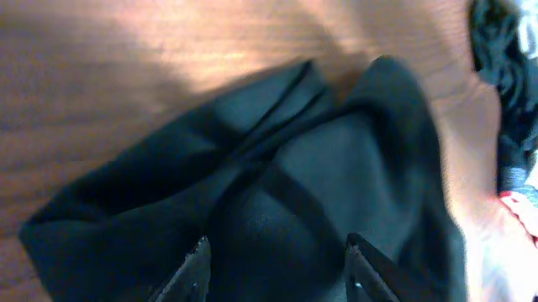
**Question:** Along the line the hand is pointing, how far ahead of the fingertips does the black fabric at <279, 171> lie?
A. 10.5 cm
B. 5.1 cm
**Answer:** B.

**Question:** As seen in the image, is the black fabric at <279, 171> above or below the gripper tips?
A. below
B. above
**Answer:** B.

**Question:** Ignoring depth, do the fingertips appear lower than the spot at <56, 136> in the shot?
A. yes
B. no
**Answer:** A.

